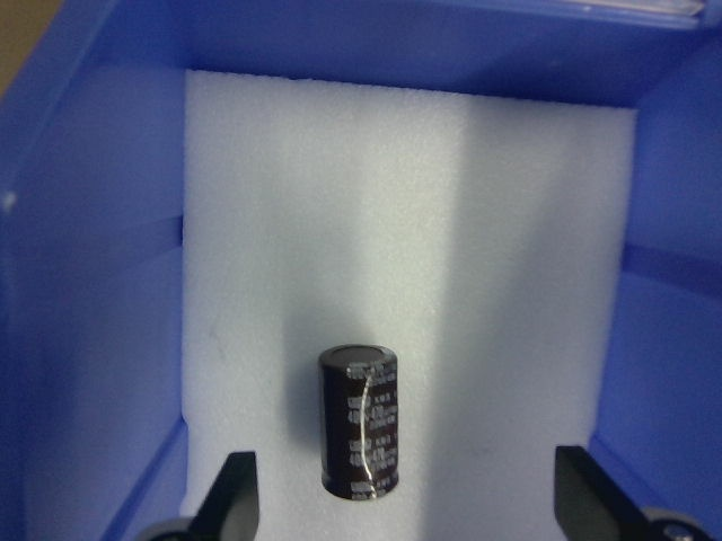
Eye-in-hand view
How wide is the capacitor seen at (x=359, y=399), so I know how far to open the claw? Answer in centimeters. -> 3.0 centimeters
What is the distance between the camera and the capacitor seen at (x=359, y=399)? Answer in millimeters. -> 194 millimeters
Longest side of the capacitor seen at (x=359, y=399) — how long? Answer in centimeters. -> 5.9 centimeters
